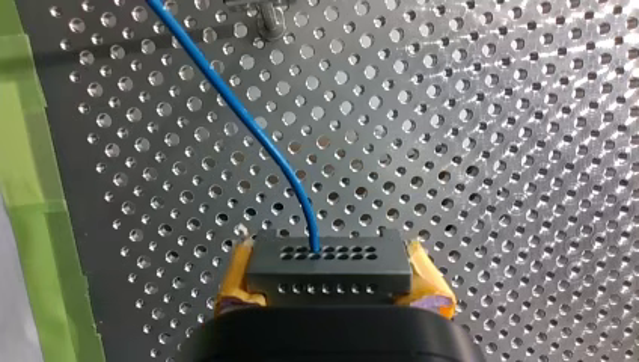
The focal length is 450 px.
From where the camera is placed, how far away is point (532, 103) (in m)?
0.316

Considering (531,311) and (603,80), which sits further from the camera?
(531,311)

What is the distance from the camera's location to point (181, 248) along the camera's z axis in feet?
1.056

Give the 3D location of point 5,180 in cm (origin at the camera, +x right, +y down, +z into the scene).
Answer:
(-21.2, -0.9, 30.5)

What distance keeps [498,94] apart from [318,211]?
148mm

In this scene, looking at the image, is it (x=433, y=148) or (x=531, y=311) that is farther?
(x=531, y=311)

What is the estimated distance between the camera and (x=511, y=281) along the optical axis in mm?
344

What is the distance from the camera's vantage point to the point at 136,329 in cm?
33.3

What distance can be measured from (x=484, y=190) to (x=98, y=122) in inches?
10.62

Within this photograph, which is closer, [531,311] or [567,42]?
[567,42]

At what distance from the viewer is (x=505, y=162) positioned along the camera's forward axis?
32.4cm

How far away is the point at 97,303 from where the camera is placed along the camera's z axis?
1.073 feet

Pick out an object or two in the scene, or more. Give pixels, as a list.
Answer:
- blue cable (249, 127)
- black connector (329, 257)

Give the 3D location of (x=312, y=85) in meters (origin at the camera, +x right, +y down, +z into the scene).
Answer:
(-0.006, -0.073, 0.307)

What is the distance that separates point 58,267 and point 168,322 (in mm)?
85

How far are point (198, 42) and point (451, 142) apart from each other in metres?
0.183

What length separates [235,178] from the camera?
31.4 centimetres

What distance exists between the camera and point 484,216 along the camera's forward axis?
1.088ft
